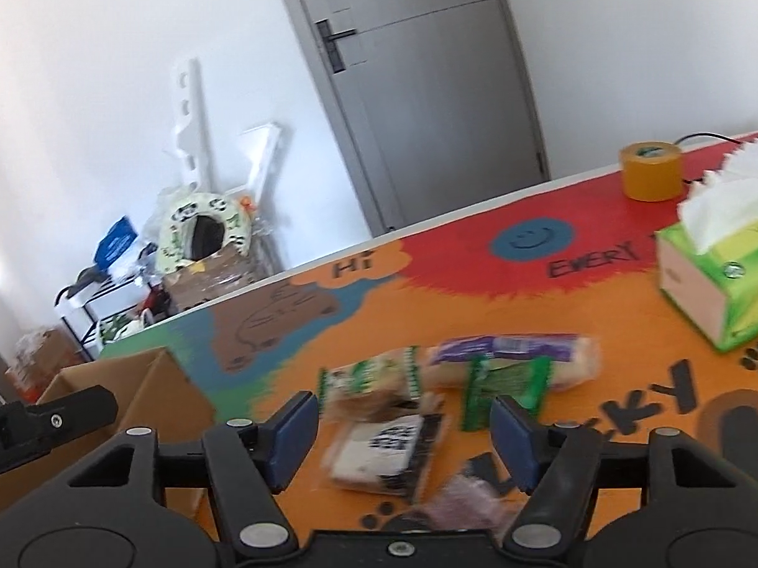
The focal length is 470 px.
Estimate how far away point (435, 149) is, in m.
1.95
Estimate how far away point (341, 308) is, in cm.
50.0
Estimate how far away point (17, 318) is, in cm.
209.3
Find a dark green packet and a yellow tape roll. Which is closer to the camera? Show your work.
Dark green packet: pixel (524, 379), depth: about 28.9 cm
Yellow tape roll: pixel (652, 166), depth: about 46.3 cm
Depths: 28.9 < 46.3
Closer: dark green packet
